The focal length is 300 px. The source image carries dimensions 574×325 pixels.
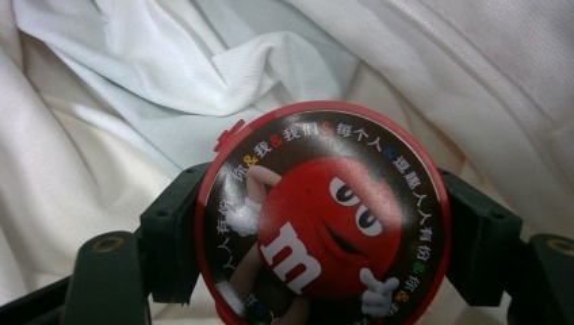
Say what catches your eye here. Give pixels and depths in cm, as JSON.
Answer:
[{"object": "red-rimmed lid", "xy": [321, 218], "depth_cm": 6.6}]

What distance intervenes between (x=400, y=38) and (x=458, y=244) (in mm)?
73

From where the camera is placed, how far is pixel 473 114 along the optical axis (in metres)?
0.099

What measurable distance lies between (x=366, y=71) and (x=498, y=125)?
0.068 metres

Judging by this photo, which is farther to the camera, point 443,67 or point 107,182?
point 107,182

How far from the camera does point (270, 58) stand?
136 mm

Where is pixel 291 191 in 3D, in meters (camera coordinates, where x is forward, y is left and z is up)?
(0.066, -0.001, -0.007)

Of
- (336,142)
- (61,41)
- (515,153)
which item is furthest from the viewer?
(61,41)

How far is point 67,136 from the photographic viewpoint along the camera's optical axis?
5.46 inches

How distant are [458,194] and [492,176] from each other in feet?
0.122

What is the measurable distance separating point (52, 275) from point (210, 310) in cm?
7.5

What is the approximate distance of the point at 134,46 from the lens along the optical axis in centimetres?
14.2

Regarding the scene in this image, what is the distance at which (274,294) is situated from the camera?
68 millimetres

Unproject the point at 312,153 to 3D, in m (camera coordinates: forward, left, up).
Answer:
(0.065, -0.006, 0.002)

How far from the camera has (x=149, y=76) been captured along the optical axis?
137 mm

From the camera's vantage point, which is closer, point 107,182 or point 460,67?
point 460,67

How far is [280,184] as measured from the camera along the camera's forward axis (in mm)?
66

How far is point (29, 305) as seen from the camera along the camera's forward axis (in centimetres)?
5.6
